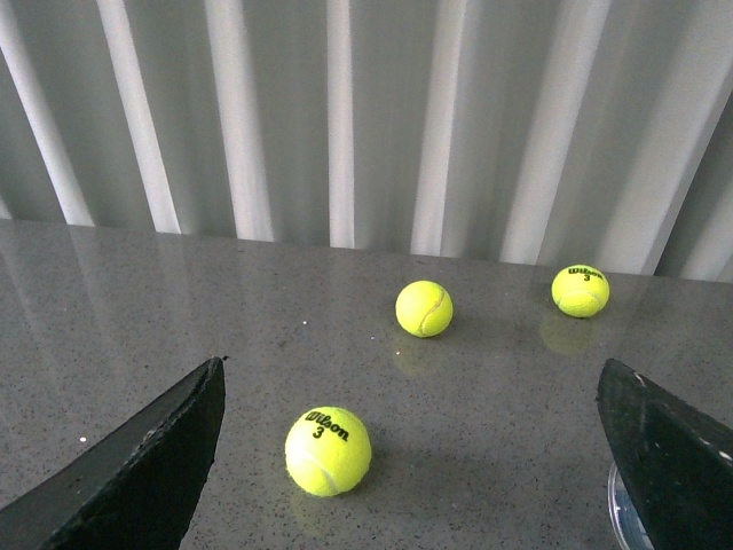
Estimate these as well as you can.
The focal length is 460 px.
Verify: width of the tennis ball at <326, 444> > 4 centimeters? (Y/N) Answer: Y.
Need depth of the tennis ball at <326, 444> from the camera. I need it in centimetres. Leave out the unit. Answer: 34.2
